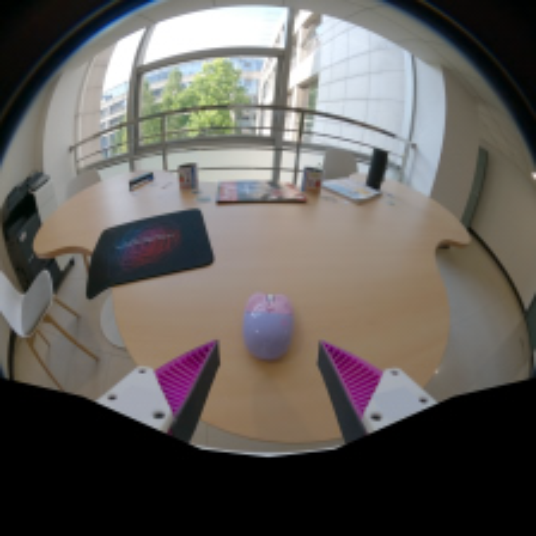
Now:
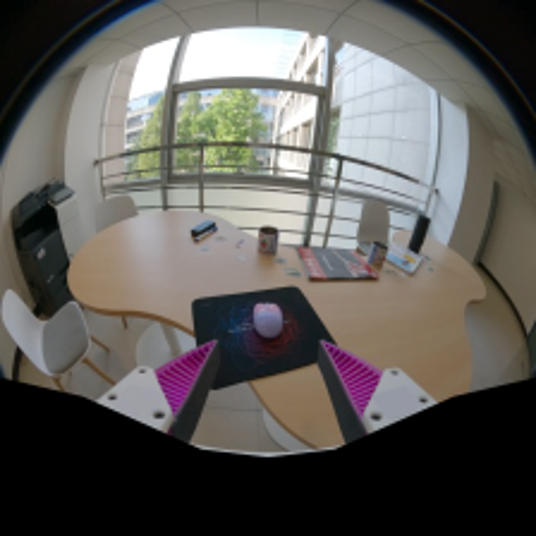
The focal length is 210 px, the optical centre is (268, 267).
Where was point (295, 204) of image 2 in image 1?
[259, 160]
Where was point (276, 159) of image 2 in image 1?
[237, 118]
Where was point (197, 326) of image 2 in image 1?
[97, 249]
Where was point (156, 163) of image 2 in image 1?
[124, 139]
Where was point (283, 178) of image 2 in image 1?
[245, 136]
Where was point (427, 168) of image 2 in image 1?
[403, 124]
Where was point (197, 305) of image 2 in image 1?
[106, 232]
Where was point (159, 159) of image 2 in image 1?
[126, 134]
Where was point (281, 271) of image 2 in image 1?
[194, 199]
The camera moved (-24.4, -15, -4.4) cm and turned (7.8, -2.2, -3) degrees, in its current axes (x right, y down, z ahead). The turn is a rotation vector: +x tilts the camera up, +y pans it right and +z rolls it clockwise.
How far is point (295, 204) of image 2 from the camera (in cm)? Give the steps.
In image 1: (259, 160)
Lens distortion: too large to triangulate
Estimated depth ≈ 203.7 cm
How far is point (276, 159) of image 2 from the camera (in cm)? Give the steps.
In image 1: (237, 118)
Lens distortion: too large to triangulate
Estimated depth ≈ 179.8 cm
